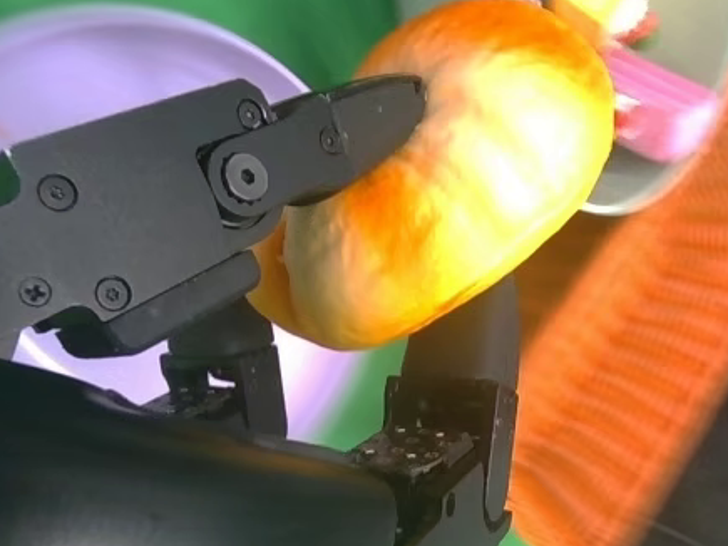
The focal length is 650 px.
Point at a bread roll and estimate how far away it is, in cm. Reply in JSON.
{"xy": [504, 156], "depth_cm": 14.0}
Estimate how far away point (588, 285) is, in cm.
29.9
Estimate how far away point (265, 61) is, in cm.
25.9
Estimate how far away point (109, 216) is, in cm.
9.1
